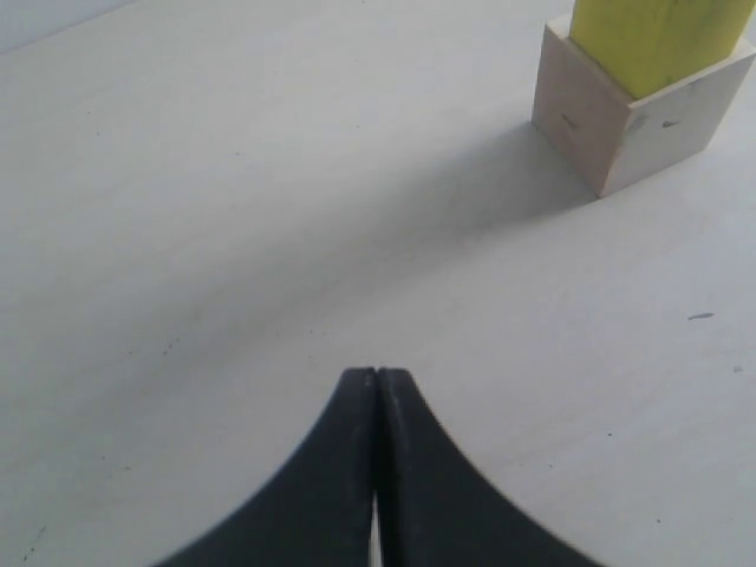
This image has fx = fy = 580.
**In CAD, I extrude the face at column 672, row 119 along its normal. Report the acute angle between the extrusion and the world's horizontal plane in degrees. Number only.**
1

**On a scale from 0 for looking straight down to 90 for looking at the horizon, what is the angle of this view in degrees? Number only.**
29

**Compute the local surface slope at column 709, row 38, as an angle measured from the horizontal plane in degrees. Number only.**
90

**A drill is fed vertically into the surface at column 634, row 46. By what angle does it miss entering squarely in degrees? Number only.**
90

